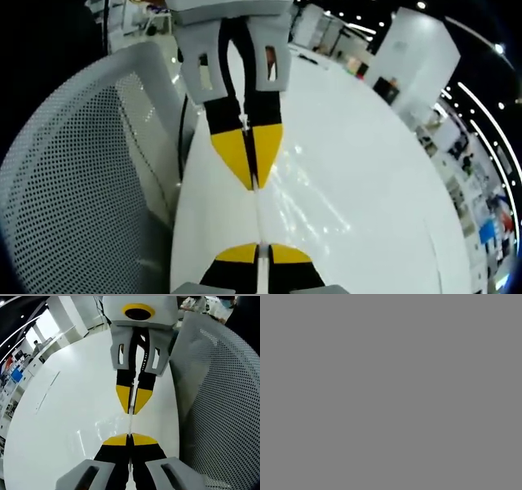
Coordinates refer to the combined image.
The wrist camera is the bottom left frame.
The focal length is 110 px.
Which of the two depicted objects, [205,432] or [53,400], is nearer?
[205,432]

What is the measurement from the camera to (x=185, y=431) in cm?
19.2

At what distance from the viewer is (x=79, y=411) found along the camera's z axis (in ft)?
0.955

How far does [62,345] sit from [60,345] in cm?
8.9

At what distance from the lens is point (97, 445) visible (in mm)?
215

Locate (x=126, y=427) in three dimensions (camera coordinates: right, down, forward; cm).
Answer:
(-0.7, 7.7, 22.6)

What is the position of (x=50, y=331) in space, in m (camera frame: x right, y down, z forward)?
(-4.044, -3.014, 3.470)

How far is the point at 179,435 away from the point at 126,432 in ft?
0.376

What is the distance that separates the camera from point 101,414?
26.5 cm

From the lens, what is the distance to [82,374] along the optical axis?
407 millimetres

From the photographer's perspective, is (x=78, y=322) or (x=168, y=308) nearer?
(x=168, y=308)

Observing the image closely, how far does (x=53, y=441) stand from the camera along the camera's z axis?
0.246 metres

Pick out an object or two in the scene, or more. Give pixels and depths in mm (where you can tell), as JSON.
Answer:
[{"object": "perforated mesh chair", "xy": [229, 414]}, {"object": "glossy white table", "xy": [65, 414], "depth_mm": 300}, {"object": "thin clear plastic resealable bag", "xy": [130, 422]}, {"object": "white round table", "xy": [65, 429], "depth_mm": 263}]

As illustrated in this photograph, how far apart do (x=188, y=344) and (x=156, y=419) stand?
0.197m

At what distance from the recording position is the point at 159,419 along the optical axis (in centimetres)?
21.4

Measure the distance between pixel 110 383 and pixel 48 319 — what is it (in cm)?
576.1

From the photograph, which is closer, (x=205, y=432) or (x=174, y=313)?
(x=174, y=313)

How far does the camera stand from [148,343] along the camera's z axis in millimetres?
125
